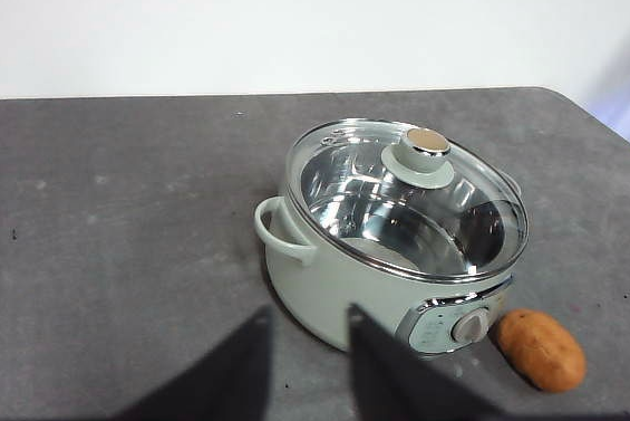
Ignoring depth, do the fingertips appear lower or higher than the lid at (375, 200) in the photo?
Lower

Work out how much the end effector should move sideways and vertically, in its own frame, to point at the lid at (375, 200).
Right 7.3 cm; down 11.0 cm

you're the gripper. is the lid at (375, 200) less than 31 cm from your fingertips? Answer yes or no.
No

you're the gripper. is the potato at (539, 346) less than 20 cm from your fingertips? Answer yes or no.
No

